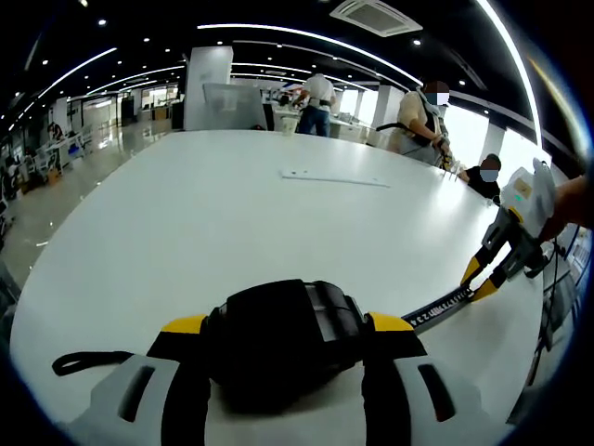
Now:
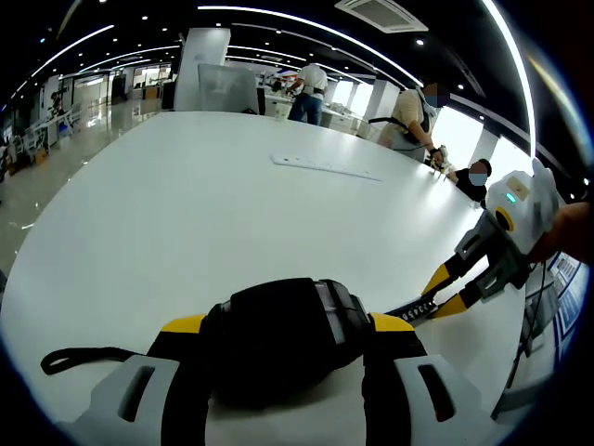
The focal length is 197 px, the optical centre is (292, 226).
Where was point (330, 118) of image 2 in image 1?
[339, 128]
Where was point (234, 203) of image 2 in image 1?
[243, 218]
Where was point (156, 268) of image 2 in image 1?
[167, 282]
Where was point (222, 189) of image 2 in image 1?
[231, 205]
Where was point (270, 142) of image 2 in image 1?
[279, 157]
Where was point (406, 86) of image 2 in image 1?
[410, 89]
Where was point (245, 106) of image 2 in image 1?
[253, 122]
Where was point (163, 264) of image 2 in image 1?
[174, 278]
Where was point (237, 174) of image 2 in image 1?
[246, 189]
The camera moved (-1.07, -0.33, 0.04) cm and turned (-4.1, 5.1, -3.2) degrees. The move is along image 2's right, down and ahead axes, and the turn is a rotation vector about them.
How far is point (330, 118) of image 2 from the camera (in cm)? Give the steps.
In image 1: (339, 128)
Lens distortion: too large to triangulate
Depth by eye ≈ 334.3 cm
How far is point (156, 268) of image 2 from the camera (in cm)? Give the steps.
In image 1: (167, 282)
Lens distortion: too large to triangulate
Depth by eye ≈ 15.5 cm
